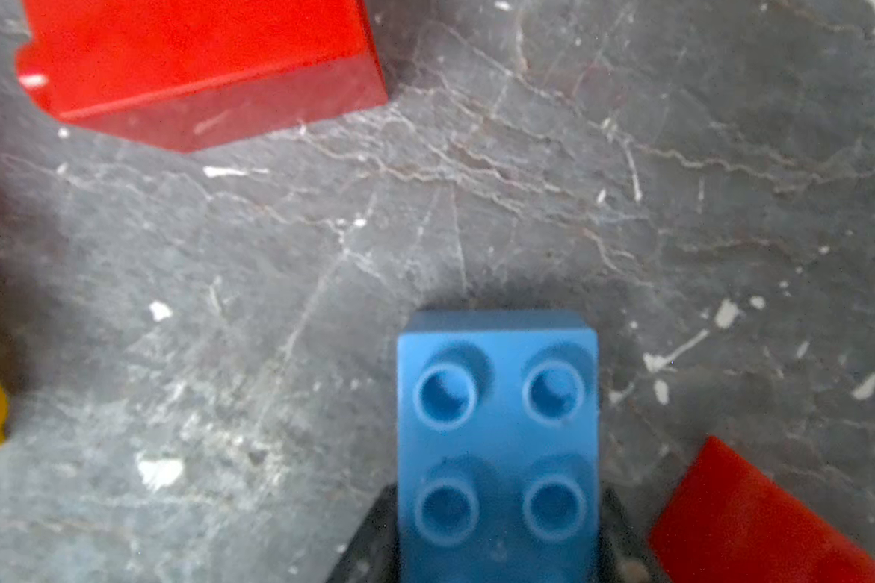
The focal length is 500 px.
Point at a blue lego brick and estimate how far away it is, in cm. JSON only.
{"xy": [498, 490], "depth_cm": 7.9}
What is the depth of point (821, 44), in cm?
10.8
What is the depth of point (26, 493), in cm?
8.8
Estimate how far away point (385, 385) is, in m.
0.096
